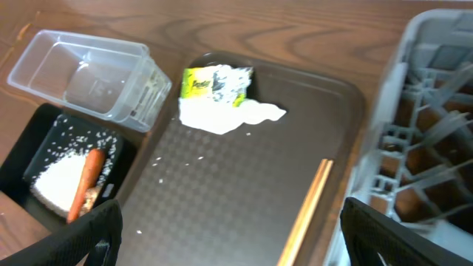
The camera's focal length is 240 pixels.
With respect to the fingers, the wooden chopstick is located on the right.
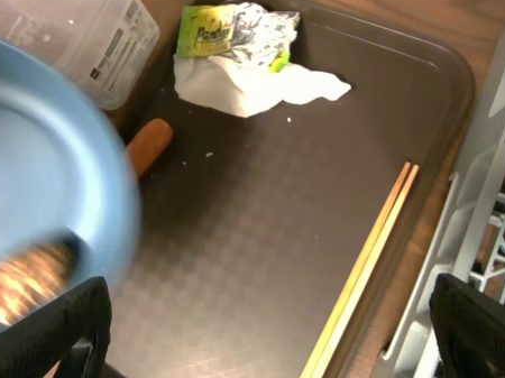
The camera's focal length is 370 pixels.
With respect to the fingers, the black tray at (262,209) is located on the left.
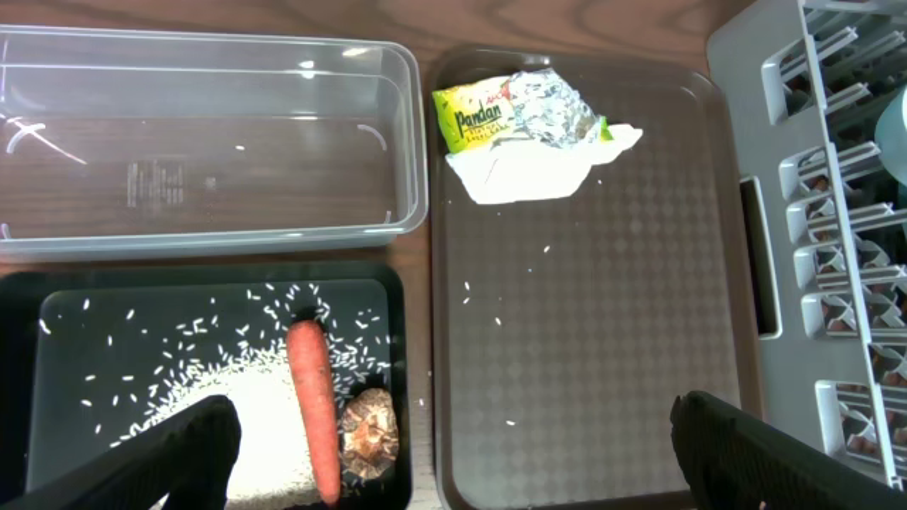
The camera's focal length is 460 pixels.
With respect to the fingers, the black tray at (200,291) is located on the left.
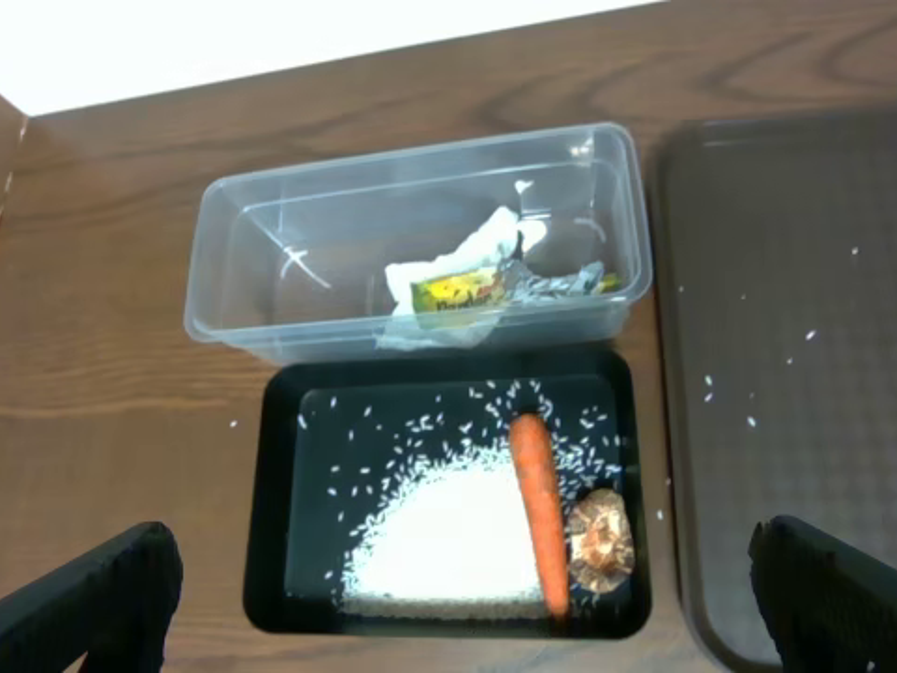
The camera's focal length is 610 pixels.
With respect to the fingers, the black tray at (301,541) is located on the left.
